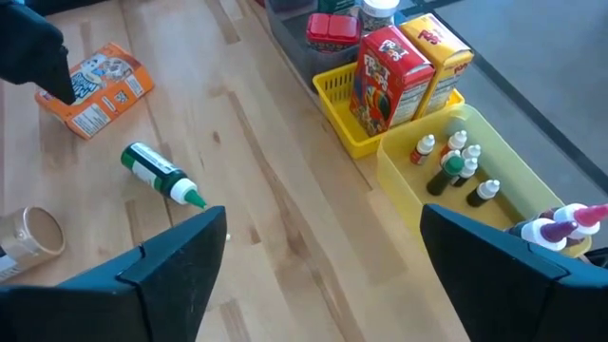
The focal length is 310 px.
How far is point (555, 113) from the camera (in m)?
1.491
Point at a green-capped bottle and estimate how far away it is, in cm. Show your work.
Location: (155, 170)
Edge pixels: (157, 190), (174, 165)
Apparent span = sqrt((174 - 157)^2 + (190 - 165)^2) = 30 px
Physical span: about 3.3 cm
Distance = focal length * physical span / apparent span = 310 * 3.3 / 30 = 34.1 cm
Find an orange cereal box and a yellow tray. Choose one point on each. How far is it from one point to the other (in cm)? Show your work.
Orange cereal box: at (110, 77), depth: about 40.0 cm
Yellow tray: at (332, 82), depth: about 39.5 cm
Offset across the image: about 29.0 cm
Depth offset = 40.0 - 39.5 = 0.5 cm
Distance = sqrt(offset across the image^2 + depth offset^2) = sqrt(29.0^2 + 0.5^2) = 29.0 cm
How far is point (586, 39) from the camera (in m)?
1.740
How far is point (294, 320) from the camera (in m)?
0.304
